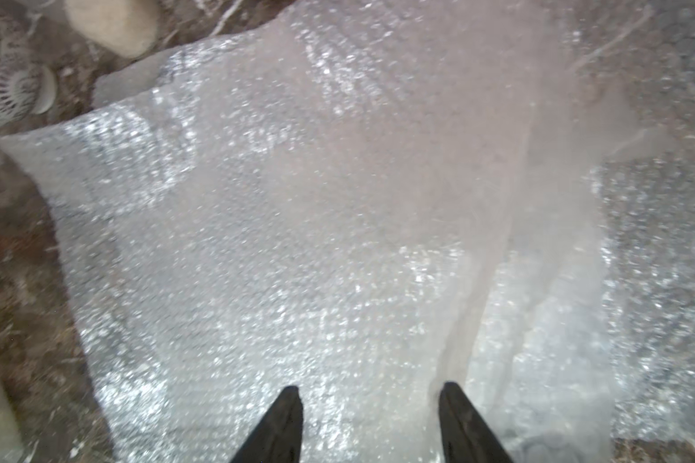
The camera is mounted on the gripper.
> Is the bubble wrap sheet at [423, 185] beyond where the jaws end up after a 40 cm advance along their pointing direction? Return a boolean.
false
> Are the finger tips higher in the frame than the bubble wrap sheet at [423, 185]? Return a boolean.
False.
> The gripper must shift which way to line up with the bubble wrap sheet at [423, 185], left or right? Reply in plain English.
Relative to my fingers, the bubble wrap sheet at [423, 185] is on my right.
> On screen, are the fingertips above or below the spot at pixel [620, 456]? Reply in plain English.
The fingertips appear above the spot at pixel [620, 456] in the photo.
